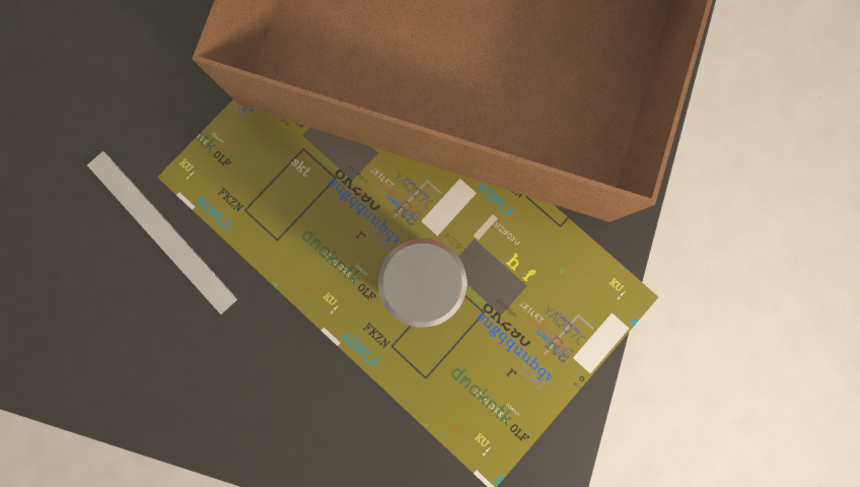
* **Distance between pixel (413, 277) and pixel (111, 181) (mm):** 345
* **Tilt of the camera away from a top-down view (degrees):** 6
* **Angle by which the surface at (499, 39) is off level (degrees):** 0
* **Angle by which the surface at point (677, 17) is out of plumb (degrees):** 0
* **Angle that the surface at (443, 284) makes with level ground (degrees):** 0
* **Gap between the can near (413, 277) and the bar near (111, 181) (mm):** 152
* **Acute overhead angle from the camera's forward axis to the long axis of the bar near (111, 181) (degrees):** 43
